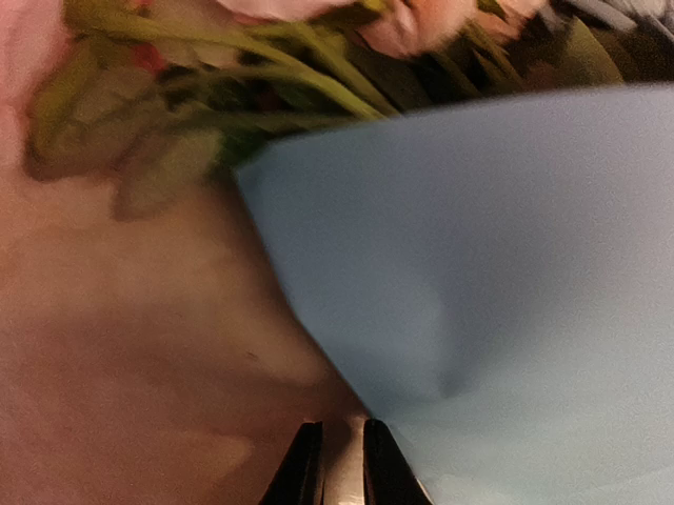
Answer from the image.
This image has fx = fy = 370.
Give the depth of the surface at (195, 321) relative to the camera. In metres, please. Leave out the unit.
0.093

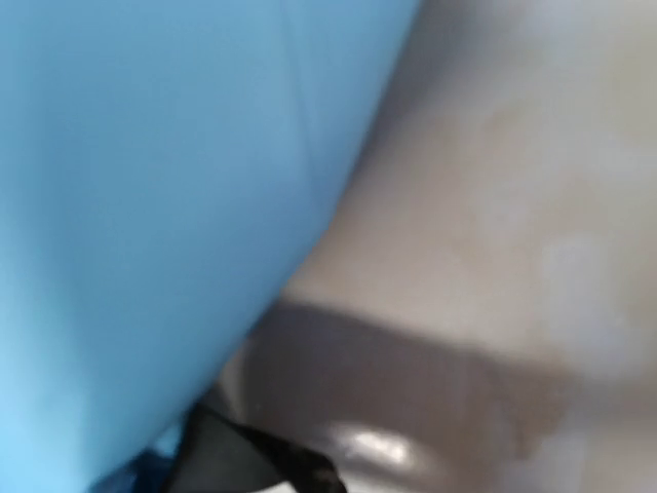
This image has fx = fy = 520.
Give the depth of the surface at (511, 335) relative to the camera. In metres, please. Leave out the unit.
0.092

